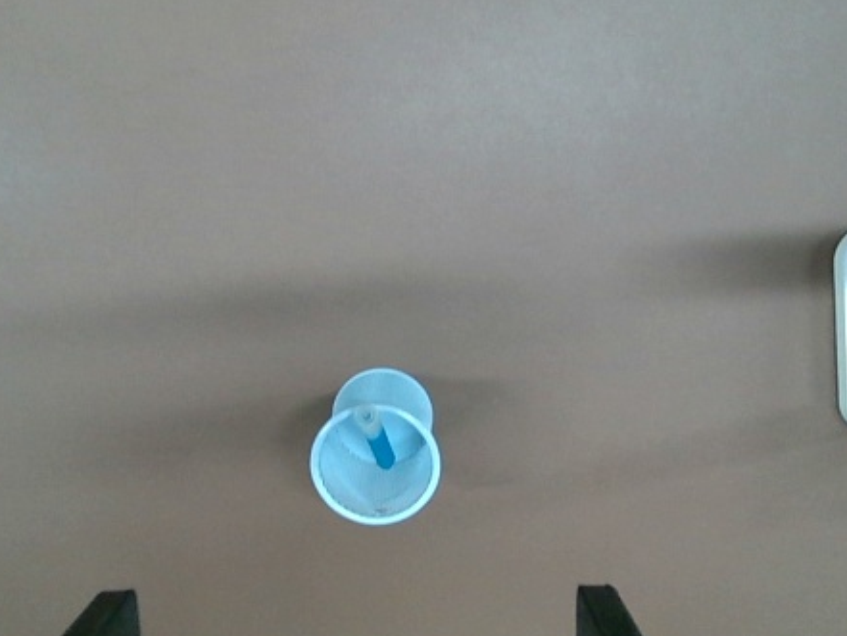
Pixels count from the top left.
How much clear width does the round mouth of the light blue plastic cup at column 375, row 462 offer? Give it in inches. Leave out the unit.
3
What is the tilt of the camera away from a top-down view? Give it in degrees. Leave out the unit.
12
